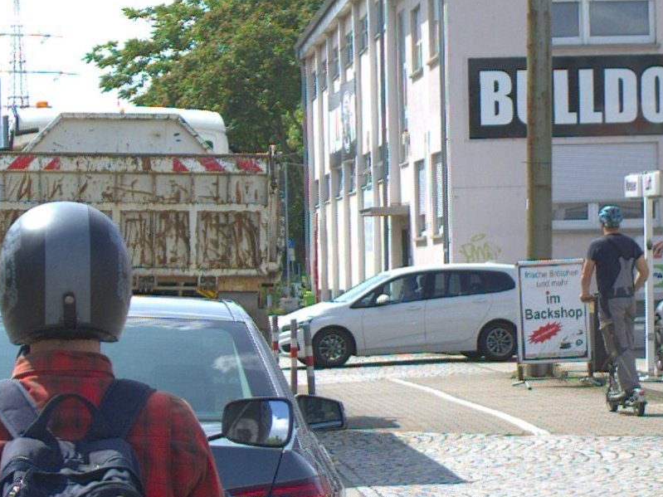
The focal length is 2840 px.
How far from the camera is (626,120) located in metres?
50.0

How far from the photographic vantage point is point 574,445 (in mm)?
23424

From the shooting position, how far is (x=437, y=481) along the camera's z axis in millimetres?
20669

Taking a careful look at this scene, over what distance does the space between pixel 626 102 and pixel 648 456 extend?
28.3m

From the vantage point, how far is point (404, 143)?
64033 mm

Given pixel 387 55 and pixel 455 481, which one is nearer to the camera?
pixel 455 481

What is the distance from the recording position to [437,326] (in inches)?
1828

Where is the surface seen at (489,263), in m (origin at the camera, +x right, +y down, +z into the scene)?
(2.59, 0.25, 46.95)

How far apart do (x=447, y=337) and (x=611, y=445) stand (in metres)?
23.5

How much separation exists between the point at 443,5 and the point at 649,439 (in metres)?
32.1

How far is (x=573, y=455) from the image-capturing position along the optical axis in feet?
73.9

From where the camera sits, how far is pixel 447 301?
46.5 metres

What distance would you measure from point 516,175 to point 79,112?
2256cm

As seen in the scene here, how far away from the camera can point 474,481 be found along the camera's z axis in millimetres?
20590

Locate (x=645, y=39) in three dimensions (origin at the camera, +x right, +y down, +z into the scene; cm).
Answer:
(546, -363, 5016)

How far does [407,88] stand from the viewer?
2498 inches

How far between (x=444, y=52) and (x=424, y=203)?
462 centimetres

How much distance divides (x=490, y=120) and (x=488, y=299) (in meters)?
4.45

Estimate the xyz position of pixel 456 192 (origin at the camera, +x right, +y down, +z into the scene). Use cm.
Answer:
(232, -102, 5303)
